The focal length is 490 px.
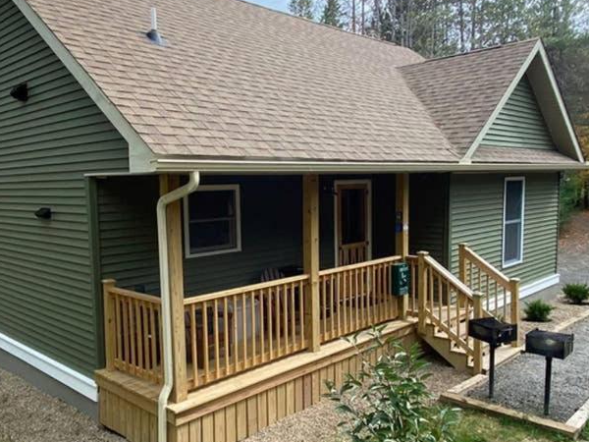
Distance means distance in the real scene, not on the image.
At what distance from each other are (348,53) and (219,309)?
6923 millimetres

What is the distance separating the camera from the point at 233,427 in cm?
501

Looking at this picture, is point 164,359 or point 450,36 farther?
point 450,36

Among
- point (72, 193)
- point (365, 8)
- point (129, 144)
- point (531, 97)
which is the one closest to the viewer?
point (129, 144)

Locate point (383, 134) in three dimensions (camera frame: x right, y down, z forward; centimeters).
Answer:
(129, -130, 723)

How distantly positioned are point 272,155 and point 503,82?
613cm

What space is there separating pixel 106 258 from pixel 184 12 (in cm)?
454

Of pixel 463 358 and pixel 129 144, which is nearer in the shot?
pixel 129 144

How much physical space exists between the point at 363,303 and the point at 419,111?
416 cm

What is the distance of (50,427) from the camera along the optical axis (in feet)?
18.0

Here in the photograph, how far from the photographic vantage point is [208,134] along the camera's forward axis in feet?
15.4

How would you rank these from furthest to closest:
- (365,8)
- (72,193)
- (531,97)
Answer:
(365,8), (531,97), (72,193)

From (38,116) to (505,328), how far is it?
5.98 metres

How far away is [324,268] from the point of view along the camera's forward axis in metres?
8.21

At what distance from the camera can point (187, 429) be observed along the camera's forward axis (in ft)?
15.1

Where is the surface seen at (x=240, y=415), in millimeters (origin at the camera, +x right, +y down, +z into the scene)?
(-573, 1982, 5062)

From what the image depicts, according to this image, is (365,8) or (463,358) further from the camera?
(365,8)

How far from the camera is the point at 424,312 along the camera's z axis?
23.2 feet

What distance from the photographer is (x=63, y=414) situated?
5.75m

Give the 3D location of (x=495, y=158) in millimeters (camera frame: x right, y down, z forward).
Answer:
(3416, -1089, 8561)

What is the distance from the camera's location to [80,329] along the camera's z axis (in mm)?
5570

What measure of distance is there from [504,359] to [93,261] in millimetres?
5518

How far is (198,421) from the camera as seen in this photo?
15.4 feet
